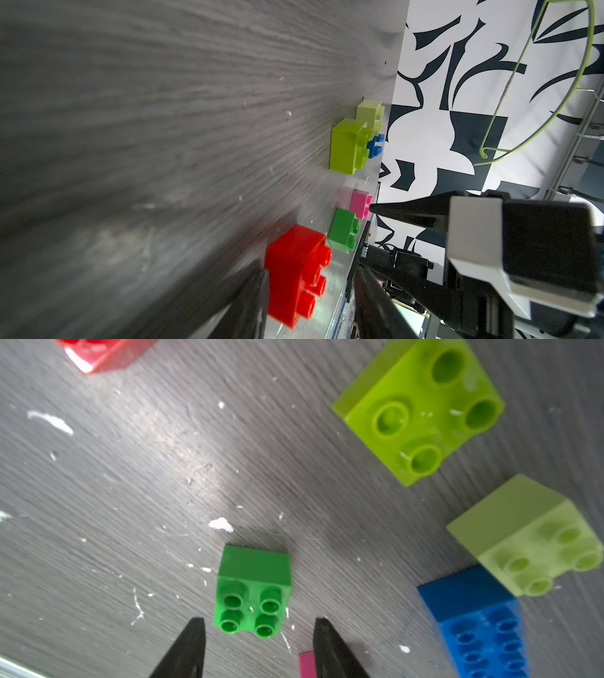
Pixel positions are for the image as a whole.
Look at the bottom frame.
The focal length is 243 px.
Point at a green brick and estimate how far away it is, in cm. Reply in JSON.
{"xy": [253, 584], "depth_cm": 10.2}
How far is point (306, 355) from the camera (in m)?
0.08
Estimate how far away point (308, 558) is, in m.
0.12
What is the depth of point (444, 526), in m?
0.11
